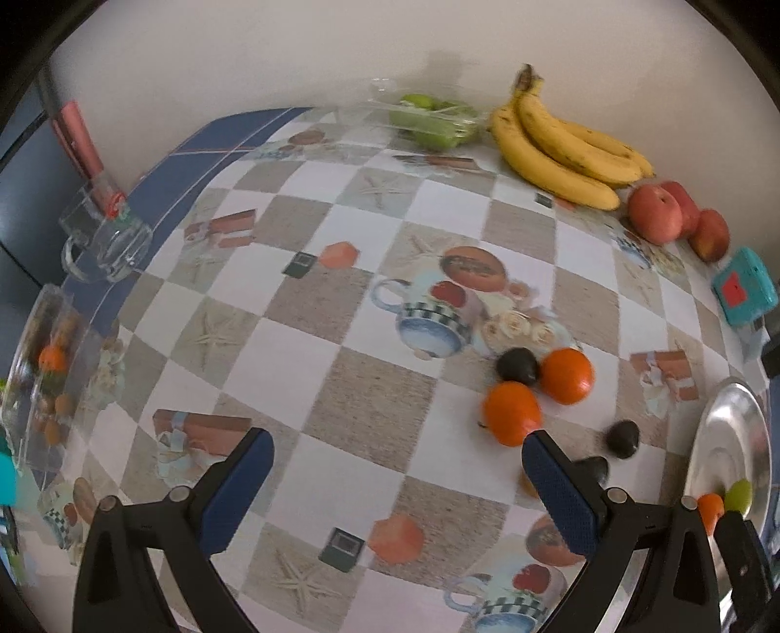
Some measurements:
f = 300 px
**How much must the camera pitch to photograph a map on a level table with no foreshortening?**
Approximately 29°

